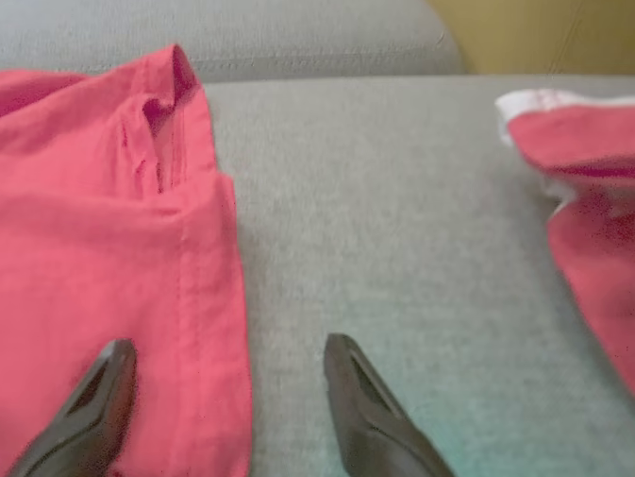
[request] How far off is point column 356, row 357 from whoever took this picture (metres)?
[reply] 0.09 m.
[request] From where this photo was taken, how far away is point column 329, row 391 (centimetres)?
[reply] 9 cm.
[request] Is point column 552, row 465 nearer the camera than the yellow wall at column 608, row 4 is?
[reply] Yes.
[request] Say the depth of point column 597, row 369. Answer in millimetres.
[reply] 119 mm.
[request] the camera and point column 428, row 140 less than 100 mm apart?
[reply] No.
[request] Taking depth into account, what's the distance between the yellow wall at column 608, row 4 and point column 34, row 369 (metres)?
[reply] 0.45 m.
